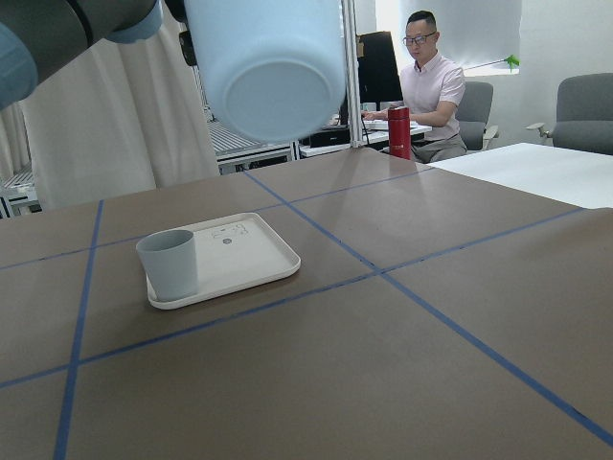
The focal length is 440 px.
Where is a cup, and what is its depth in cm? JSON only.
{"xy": [167, 253], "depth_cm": 56.7}
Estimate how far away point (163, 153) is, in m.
1.80
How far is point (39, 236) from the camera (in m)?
0.96
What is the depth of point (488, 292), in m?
0.54
